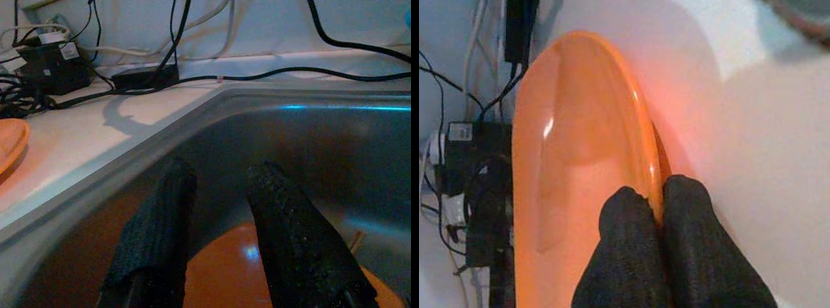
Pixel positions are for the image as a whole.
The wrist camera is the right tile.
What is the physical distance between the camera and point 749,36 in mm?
90

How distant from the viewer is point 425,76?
56.2 cm

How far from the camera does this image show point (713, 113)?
10.2cm

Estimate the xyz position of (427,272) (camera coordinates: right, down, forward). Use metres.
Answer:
(-0.358, 0.215, 0.648)

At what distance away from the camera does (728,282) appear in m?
0.065

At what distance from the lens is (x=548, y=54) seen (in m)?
0.204

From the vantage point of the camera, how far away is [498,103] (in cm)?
60.6

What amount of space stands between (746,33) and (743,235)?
49mm

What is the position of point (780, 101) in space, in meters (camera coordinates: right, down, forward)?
(0.035, -0.012, 0.082)

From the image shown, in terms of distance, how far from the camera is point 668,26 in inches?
5.06

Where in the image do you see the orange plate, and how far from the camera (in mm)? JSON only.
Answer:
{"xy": [567, 186], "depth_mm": 228}

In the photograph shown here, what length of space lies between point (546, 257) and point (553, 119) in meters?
0.098

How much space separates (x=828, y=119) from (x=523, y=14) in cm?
45.5

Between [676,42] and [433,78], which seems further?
[433,78]

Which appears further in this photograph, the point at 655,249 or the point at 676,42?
the point at 676,42

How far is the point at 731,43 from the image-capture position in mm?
97

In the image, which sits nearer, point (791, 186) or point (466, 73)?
point (791, 186)

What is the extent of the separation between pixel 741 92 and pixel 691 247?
0.044 m
